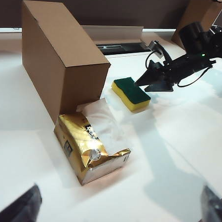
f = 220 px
<question>Is the separation between the tissue pack seen at (91, 148) and the tool tip below 20cm?
[A] No
[B] Yes</question>
<answer>A</answer>
